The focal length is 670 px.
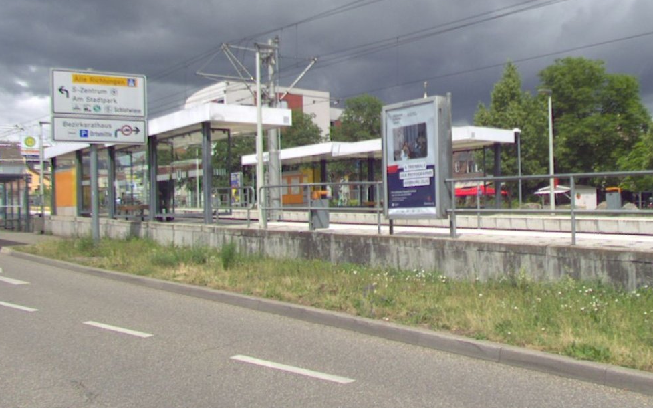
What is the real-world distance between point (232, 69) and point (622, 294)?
1929 centimetres

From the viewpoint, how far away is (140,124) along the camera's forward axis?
63.2 ft

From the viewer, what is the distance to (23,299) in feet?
38.4

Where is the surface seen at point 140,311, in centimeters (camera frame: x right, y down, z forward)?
(-264, 150, 994)

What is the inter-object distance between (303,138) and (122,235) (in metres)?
28.0

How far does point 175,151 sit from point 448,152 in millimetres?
11516

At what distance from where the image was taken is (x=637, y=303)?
701 centimetres

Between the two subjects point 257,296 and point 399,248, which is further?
point 399,248

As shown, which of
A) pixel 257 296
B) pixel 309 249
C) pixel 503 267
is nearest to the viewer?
pixel 503 267

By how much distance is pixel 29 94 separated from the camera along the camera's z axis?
1828 cm

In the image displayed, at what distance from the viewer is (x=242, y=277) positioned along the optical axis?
11.5 m

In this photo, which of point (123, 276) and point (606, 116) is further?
point (606, 116)

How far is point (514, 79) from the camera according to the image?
33139 mm

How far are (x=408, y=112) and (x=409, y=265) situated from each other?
2382 millimetres

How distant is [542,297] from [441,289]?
5.92 ft

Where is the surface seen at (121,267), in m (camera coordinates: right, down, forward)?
(-4.11, 1.24, 14.00)

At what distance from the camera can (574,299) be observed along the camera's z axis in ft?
24.8

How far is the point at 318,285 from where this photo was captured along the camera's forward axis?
33.8 ft

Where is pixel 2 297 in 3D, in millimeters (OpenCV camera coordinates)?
(-5593, 1588, 12215)

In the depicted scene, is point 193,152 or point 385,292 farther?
point 193,152

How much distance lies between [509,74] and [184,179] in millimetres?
20797

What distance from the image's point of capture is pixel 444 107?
10.0m

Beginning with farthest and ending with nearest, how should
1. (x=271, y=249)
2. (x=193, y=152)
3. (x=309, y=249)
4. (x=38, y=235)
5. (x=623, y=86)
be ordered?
1. (x=623, y=86)
2. (x=38, y=235)
3. (x=193, y=152)
4. (x=271, y=249)
5. (x=309, y=249)
